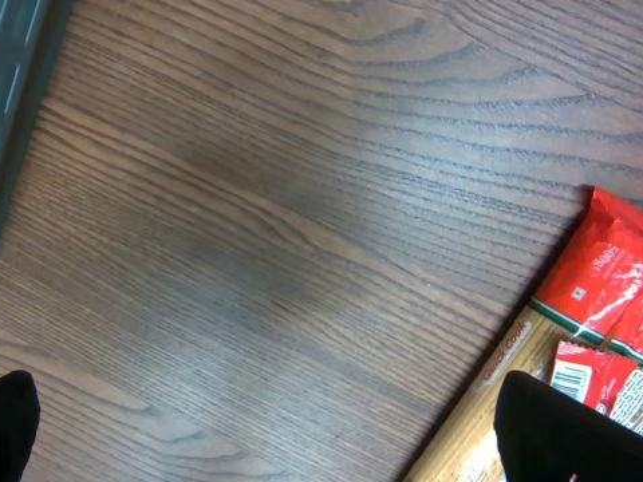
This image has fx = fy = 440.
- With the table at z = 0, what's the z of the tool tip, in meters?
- The fingertips are 0.171 metres off the table.
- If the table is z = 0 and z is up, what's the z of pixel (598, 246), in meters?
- Measured up from the table, pixel (598, 246) is at 0.023 metres.
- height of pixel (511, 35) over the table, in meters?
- Pixel (511, 35) is 0.000 metres above the table.
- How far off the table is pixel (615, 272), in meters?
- Relative to the table, the height of pixel (615, 272) is 0.029 metres.
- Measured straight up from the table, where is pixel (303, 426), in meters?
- Measured up from the table, pixel (303, 426) is at 0.000 metres.
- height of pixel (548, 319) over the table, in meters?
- Measured up from the table, pixel (548, 319) is at 0.024 metres.
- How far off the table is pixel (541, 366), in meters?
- Measured up from the table, pixel (541, 366) is at 0.030 metres.
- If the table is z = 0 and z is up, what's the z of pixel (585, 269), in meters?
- Measured up from the table, pixel (585, 269) is at 0.024 metres.
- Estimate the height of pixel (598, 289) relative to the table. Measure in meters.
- Measured up from the table, pixel (598, 289) is at 0.029 metres.
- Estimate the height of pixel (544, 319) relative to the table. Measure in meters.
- Pixel (544, 319) is 0.023 metres above the table.
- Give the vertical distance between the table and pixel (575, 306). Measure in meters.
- Relative to the table, the height of pixel (575, 306) is 0.028 metres.
